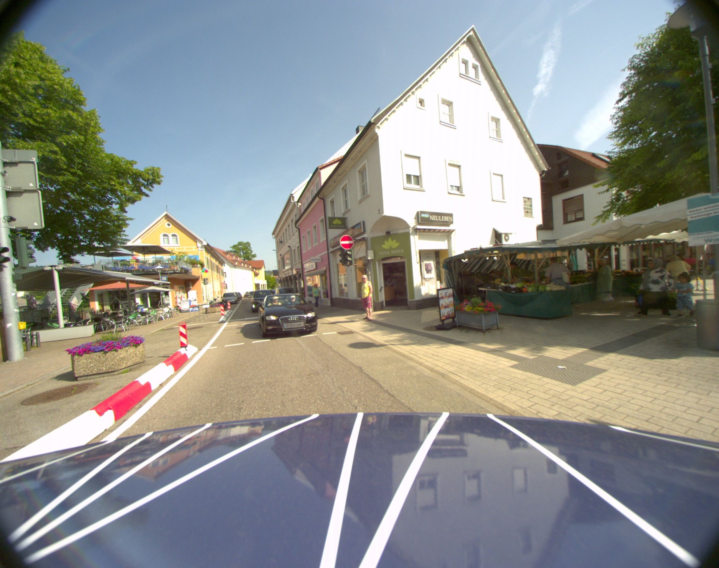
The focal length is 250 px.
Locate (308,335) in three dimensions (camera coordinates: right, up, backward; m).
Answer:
(-1.81, -1.68, -8.72)

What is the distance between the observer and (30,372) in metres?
6.29

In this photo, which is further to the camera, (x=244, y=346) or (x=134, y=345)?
(x=244, y=346)

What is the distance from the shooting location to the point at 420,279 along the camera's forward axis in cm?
1187

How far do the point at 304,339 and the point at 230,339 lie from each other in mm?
2895

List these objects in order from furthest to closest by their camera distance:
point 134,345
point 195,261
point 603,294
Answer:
1. point 195,261
2. point 603,294
3. point 134,345

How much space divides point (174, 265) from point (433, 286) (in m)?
23.9

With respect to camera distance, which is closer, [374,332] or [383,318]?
[374,332]

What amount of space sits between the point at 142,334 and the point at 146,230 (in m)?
27.8

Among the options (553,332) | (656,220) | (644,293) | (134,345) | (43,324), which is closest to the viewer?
(656,220)

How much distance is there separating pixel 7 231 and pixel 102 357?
6039mm

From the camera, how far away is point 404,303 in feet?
44.7

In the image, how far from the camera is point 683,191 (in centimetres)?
751

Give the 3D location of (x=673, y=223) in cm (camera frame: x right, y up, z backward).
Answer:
(583, 118, -472)

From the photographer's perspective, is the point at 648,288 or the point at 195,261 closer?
the point at 648,288

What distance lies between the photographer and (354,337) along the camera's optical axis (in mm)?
8149

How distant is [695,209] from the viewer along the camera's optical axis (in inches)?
172

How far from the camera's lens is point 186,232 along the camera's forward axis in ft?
110

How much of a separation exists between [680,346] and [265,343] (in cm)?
941

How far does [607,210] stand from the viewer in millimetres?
8959

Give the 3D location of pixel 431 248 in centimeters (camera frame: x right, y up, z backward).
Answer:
(322, 174, -1147)

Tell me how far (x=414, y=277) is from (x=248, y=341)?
22.6ft

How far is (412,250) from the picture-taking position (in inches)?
424
